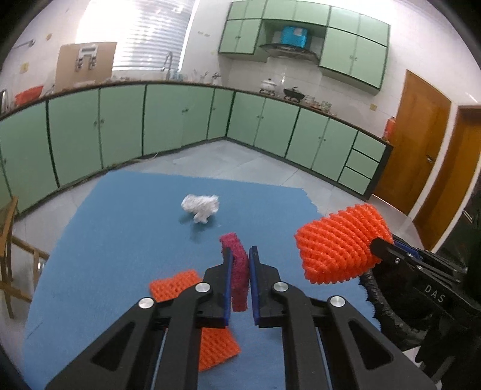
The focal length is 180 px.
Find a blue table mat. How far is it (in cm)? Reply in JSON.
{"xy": [120, 228], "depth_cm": 27.3}
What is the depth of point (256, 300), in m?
0.07
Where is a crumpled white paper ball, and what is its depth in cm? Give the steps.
Pixel: (201, 206)
Opposite edges: (182, 208), (218, 209)
Apparent span = √((218 − 182)² + (209 − 208)²) = 36 px
Actual span ≈ 6.5 cm
Depth = focal length × actual span / apparent span = 180 × 6.5 / 36 = 32.5 cm
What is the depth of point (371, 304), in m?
0.22
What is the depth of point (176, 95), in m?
1.47
